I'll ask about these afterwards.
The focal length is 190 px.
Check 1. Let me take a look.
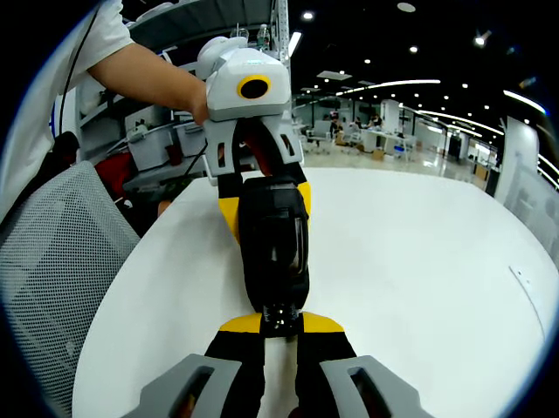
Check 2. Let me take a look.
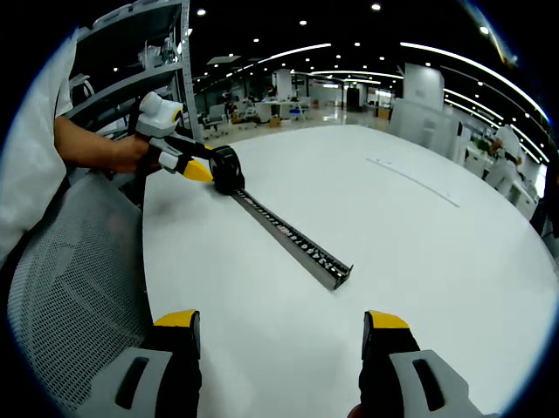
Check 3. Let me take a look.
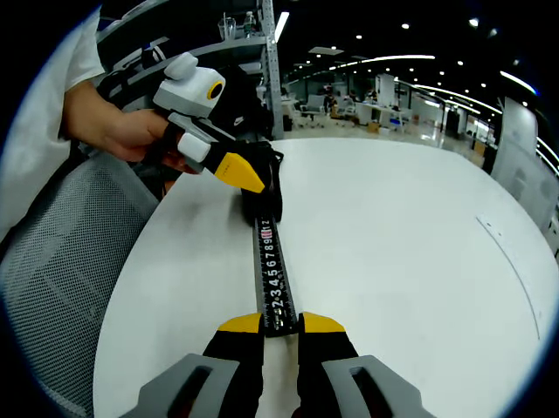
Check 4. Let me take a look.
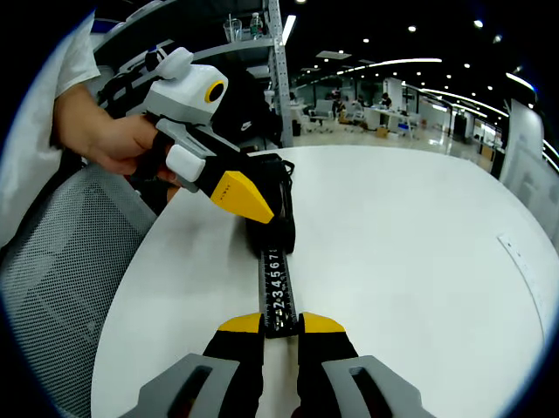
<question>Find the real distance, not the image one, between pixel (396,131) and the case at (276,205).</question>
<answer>483.9 centimeters</answer>
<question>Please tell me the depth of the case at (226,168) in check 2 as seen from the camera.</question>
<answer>32.5 centimeters</answer>
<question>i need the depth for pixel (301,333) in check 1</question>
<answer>7.8 centimeters</answer>
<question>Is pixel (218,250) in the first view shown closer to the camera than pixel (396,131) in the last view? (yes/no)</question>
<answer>yes</answer>
